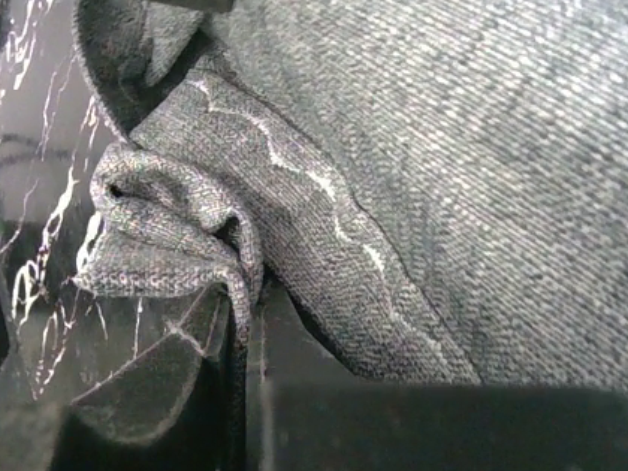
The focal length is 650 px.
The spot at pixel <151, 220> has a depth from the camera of 129 mm.
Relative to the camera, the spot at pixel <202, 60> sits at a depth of 162 mm.
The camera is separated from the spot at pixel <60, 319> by 268 mm.
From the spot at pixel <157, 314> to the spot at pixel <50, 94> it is 149 mm.
